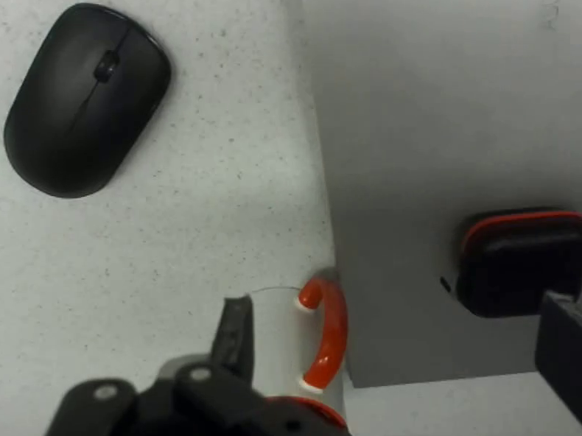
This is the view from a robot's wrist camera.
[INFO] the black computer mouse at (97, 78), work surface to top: 24 mm
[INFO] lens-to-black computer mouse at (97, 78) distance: 276 mm
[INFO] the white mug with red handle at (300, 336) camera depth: 350 mm
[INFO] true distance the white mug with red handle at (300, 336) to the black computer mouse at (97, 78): 193 mm
